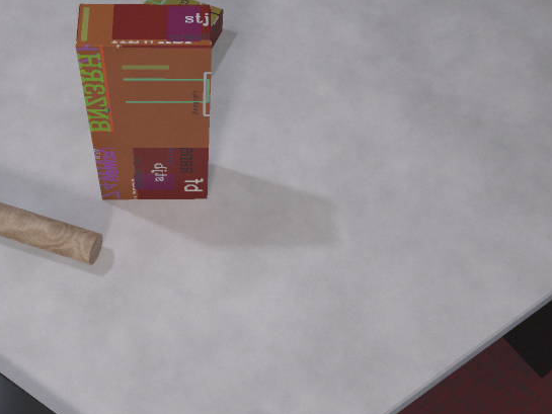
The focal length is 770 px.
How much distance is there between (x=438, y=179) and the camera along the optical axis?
2.167ft

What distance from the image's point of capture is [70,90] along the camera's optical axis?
2.229 ft

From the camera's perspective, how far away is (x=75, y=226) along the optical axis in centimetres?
57.8

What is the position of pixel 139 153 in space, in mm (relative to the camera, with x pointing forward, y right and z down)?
(571, -102, -40)

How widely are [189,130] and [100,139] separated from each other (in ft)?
0.214

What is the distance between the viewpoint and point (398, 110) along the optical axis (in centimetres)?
70.0

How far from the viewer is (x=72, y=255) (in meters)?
0.569

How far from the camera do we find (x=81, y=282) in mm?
574

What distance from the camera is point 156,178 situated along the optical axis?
1.964ft

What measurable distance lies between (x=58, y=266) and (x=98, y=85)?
15.4 cm

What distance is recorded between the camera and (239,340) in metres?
0.560

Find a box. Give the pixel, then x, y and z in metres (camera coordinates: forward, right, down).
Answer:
(147,97), at (0.521, -0.087, -0.074)

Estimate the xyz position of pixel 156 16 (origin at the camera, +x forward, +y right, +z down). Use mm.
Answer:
(498, -77, -123)
